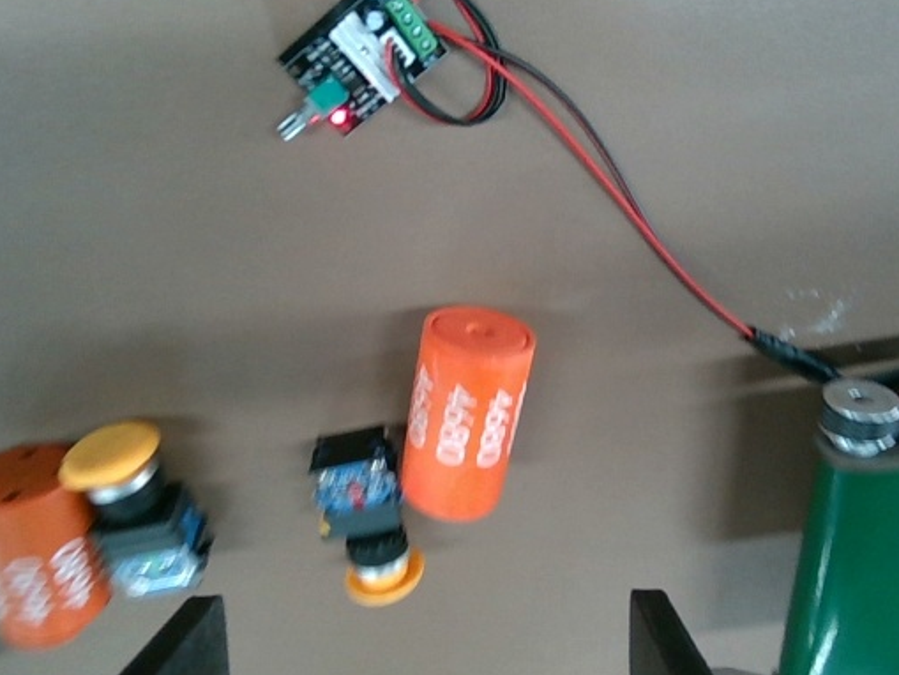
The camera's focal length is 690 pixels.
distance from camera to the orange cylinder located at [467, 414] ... 10.6 inches
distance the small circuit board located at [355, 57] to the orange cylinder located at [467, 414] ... 5.4 inches
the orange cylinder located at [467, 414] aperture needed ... 1.8 inches
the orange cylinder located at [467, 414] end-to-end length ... 3.6 inches
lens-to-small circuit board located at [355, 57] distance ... 9.3 inches
